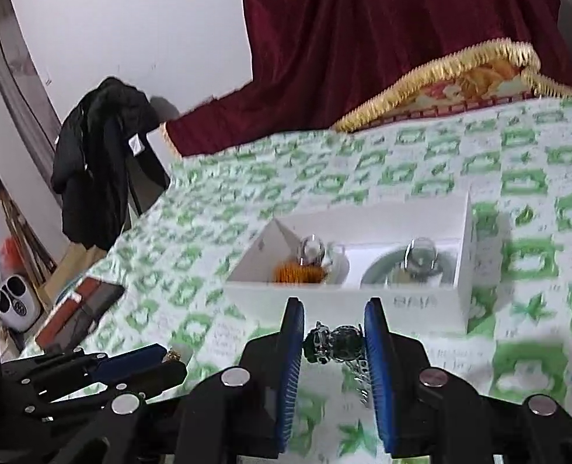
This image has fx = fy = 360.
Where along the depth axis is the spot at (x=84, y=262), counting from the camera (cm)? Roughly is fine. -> 131 cm or so.
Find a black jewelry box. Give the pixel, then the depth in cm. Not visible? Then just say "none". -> none
